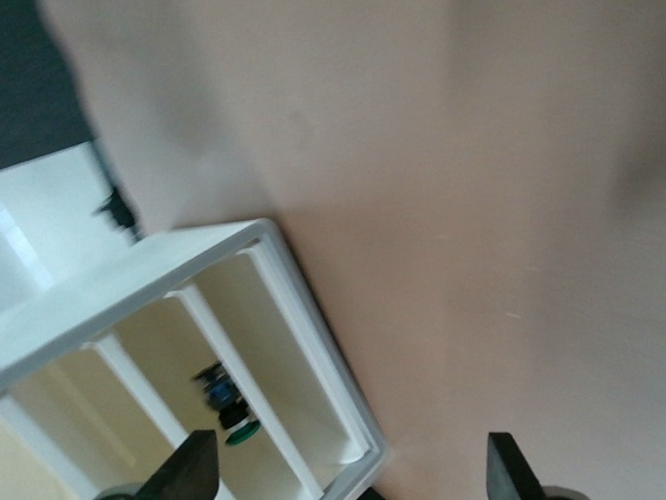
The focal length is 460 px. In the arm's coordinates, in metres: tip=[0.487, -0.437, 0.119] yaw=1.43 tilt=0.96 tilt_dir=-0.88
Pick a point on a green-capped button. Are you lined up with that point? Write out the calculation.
Green-capped button: at (239, 434)
Spot straight below the gripper: (531, 283)
Offset right in the image ~ -0.201 m
Offset up in the image ~ -0.252 m
Image right, in the arm's axes = (cos(yaw), sin(yaw)) = (cos(1.43), sin(1.43)) = (0.140, 0.990)
Image up, in the arm's axes = (-sin(yaw), cos(yaw)) = (-0.990, 0.140)
Move = offset right * image right + offset up * image up = -0.201 * (0.140, 0.990) + (-0.252) * (-0.990, 0.140) = (0.221, -0.234) m
New position = tip + move = (0.487, -0.437) + (0.221, -0.234) = (0.708, -0.671) m
Distance to move = sqrt(0.221**2 + (-0.234)**2) = 0.322 m
Lined up (within 0.02 m)? 0.322 >= 0.02, so no
